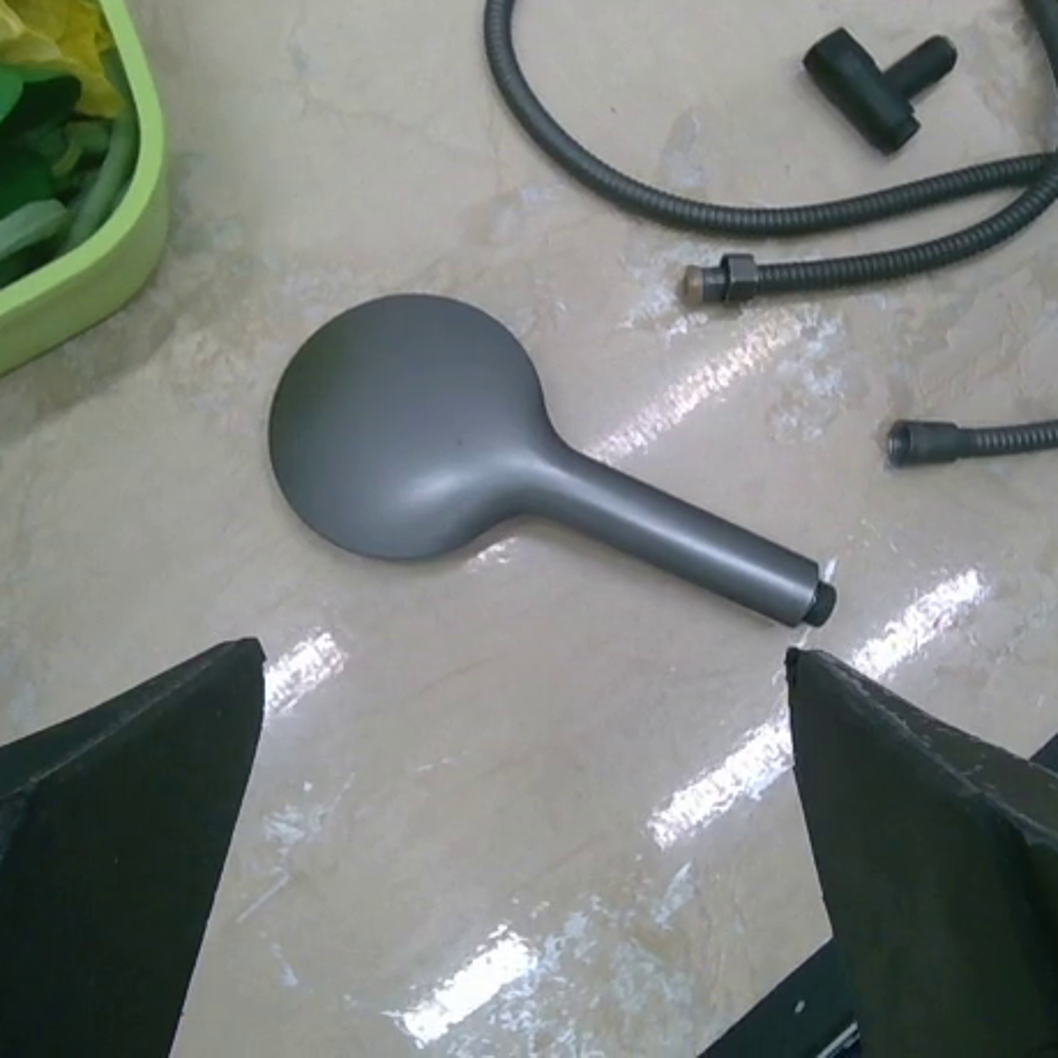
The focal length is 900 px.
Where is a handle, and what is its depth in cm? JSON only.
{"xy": [593, 499], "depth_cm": 37.2}
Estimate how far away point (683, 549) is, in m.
0.375
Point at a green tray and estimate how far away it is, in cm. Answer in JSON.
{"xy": [81, 286], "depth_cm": 34.6}
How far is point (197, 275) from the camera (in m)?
0.408
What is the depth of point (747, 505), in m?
0.410
